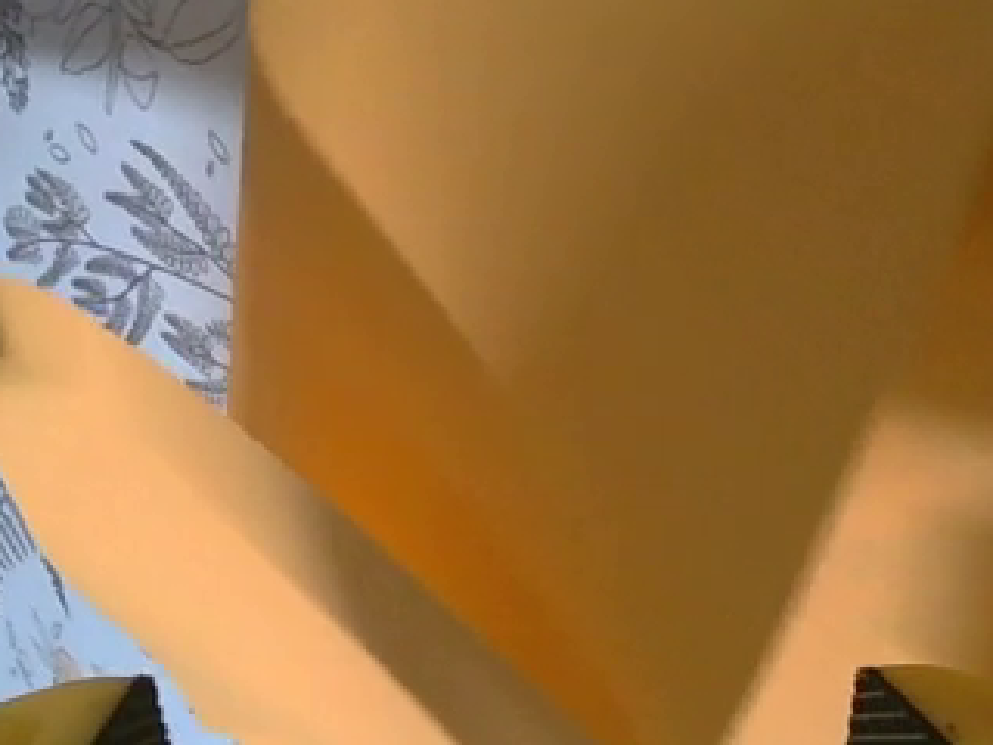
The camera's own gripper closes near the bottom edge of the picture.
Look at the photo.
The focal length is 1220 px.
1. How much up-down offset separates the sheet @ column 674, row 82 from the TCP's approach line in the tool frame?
Should be 0.043 metres up.
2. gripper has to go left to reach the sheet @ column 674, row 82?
no
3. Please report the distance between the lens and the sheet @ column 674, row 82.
0.102 metres or so.
